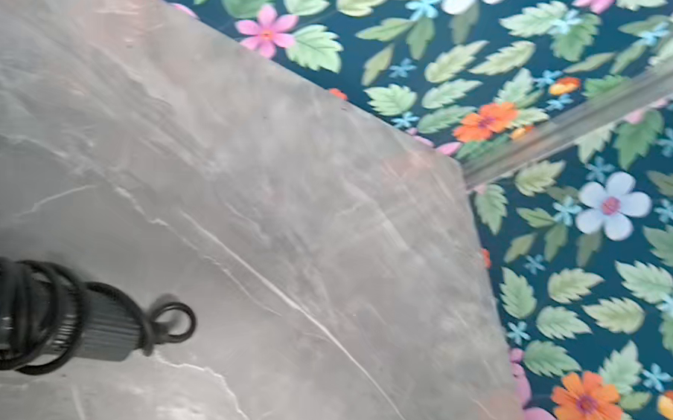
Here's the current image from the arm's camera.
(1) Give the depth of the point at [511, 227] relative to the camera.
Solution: 83.3 centimetres
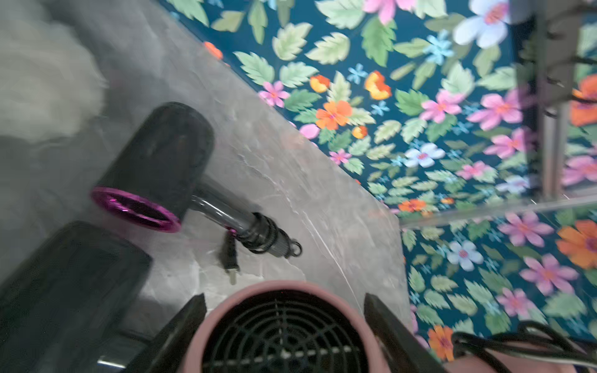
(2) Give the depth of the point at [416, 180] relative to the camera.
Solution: 61.7 centimetres
